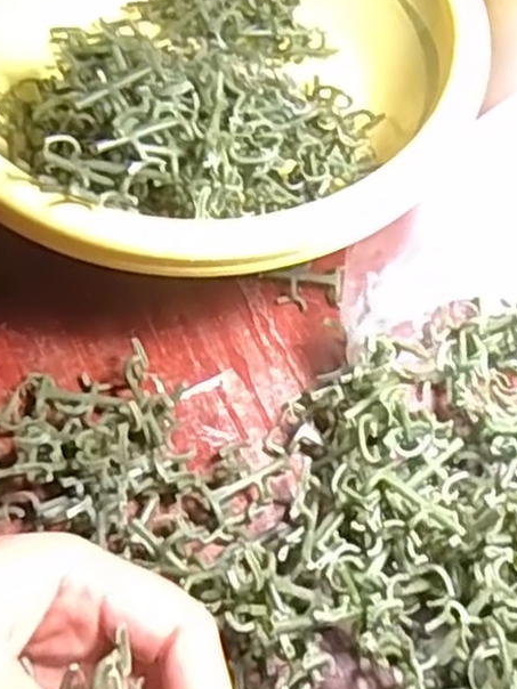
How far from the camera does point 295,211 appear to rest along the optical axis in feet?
0.906

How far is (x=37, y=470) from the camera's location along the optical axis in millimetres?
291

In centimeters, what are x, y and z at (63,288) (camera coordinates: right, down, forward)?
(-8.4, -2.6, 35.1)

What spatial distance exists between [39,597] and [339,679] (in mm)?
115

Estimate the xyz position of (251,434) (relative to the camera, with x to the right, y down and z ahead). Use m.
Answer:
(-0.002, 0.034, 0.326)

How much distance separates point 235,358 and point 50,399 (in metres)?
0.075

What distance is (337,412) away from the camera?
31.4 cm

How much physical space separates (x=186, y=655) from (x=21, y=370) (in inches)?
5.71

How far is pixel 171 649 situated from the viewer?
23.3 centimetres

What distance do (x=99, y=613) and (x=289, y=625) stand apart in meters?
0.056

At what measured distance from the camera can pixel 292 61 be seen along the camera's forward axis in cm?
38.9

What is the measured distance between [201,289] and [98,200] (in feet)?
0.303

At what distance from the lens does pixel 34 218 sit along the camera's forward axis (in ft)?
0.877

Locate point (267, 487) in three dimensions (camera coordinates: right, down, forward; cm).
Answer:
(0.4, 5.2, 31.5)

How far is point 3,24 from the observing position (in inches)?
14.01

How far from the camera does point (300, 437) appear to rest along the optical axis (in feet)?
1.041

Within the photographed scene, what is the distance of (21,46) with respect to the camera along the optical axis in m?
0.362
